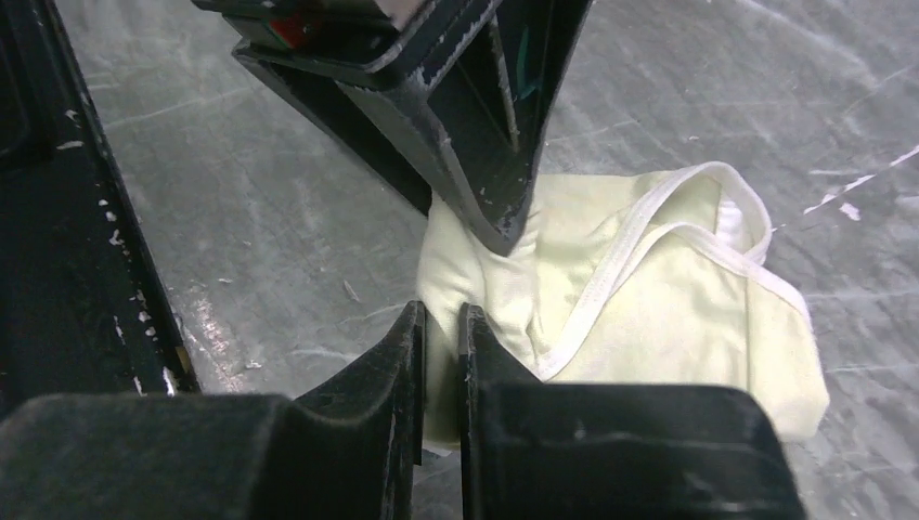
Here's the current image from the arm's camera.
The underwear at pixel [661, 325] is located 7 cm from the end effector's fingertips.
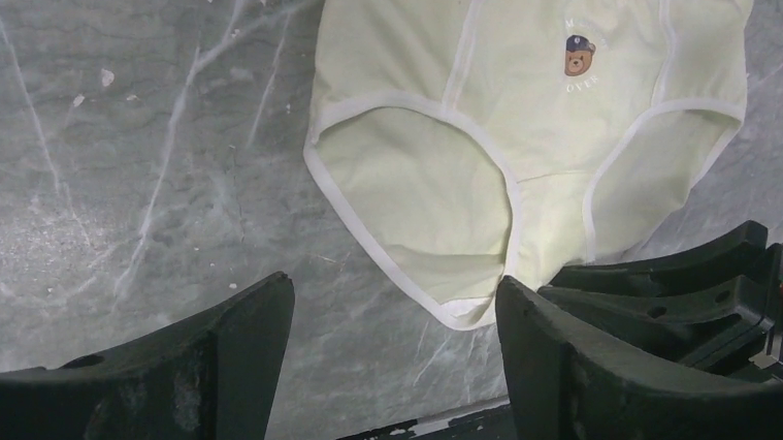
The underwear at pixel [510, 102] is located 15 cm from the end effector's fingertips.
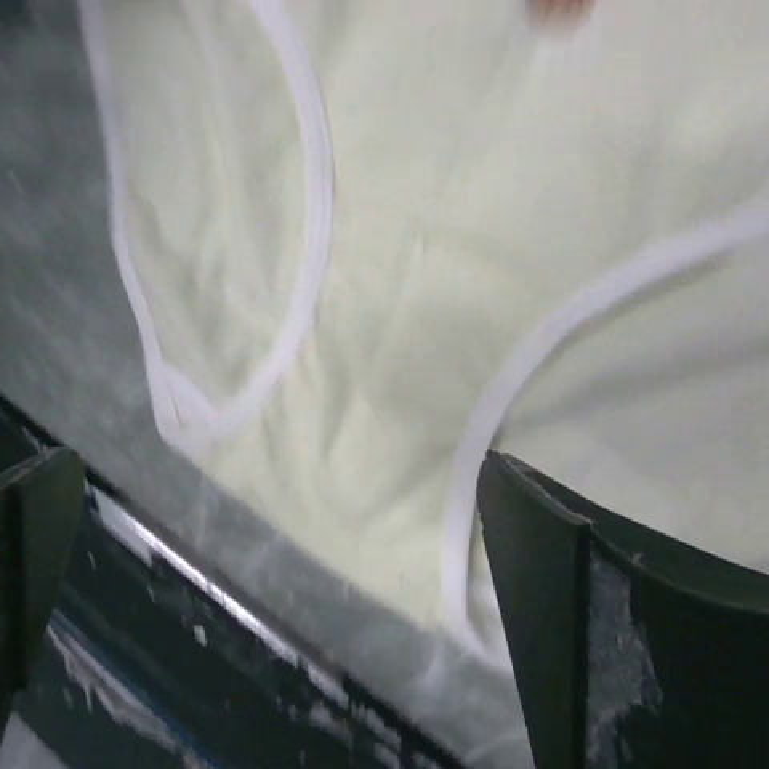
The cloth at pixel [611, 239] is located 10 cm from the end effector's fingertips.
